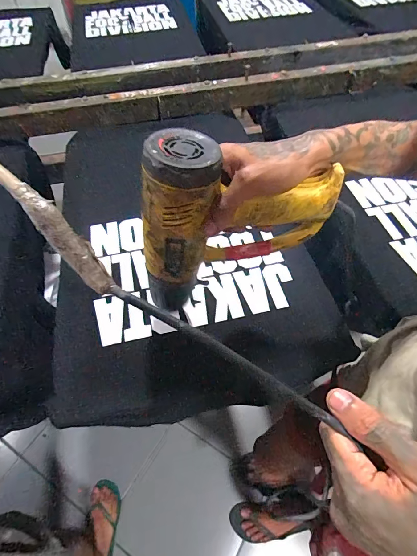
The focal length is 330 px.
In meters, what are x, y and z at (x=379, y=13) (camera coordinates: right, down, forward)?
(0.596, -0.923, 1.138)

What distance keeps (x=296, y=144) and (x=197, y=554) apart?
1.251 metres

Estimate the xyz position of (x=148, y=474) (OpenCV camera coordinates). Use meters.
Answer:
(-0.213, 0.697, 1.159)

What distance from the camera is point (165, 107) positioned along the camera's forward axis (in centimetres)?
76.2

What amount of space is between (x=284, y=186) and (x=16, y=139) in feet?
2.202

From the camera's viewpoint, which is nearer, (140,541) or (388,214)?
(388,214)

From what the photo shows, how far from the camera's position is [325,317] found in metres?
0.477

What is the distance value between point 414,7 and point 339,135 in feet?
4.218

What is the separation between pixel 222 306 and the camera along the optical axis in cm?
49.1

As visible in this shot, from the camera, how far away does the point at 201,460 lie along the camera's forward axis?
4.054 feet

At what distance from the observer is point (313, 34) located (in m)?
1.140

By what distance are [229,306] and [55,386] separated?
0.257 m

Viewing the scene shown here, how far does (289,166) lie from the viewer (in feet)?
0.969

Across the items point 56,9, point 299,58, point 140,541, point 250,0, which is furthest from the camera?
point 56,9

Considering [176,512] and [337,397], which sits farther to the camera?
[176,512]

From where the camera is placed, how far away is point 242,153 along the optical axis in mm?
300

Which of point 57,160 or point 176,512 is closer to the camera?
point 57,160

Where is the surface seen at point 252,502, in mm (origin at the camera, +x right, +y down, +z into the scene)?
(139, 704, 1023)

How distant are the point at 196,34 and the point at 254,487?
1.488 meters

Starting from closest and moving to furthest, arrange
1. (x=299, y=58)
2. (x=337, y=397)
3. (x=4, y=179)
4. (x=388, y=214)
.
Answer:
(x=4, y=179), (x=337, y=397), (x=388, y=214), (x=299, y=58)

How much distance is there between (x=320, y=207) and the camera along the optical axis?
32.2 cm

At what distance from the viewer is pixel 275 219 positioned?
0.332 m

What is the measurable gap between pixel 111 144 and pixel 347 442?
78.9cm
